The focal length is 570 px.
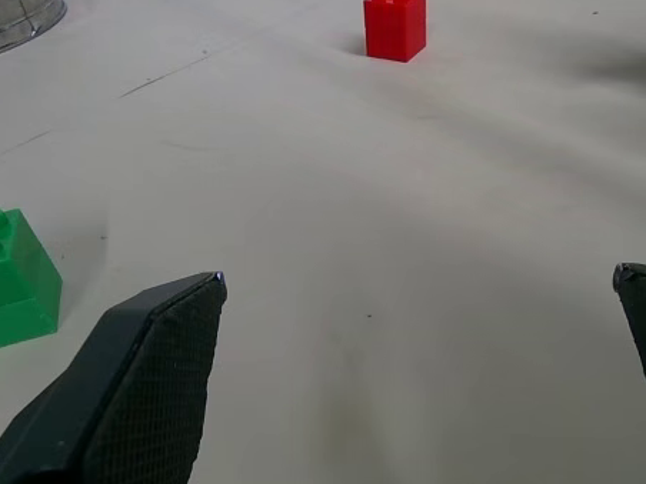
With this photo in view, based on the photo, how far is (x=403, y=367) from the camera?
0.599 feet

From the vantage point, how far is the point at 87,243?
0.858 ft

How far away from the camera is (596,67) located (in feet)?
1.100

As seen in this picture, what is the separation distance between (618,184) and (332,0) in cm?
32.5

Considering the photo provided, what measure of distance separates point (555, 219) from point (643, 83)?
147 millimetres

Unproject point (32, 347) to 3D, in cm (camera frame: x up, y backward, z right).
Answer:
(-3.9, -21.7, -10.7)

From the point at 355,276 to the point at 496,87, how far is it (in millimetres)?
177

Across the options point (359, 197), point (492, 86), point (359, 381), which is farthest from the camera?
point (492, 86)

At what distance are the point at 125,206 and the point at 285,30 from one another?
0.224 meters

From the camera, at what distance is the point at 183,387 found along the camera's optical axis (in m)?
0.081

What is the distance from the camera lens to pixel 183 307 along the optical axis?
0.279 ft

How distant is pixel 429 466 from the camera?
0.505ft

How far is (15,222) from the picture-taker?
214 mm

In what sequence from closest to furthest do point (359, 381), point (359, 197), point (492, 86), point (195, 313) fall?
point (195, 313) < point (359, 381) < point (359, 197) < point (492, 86)

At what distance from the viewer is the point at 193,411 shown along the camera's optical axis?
8.4cm

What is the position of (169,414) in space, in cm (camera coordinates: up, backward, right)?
(-2.3, -7.6, -2.0)

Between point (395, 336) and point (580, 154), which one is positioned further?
point (580, 154)

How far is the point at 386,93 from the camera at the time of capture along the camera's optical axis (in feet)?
1.113

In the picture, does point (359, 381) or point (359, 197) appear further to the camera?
point (359, 197)

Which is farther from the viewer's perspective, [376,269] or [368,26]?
[368,26]

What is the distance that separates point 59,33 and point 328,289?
41.2 centimetres

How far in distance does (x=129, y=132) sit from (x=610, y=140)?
0.869ft

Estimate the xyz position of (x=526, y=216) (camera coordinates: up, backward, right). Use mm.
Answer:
(11, -235, 87)
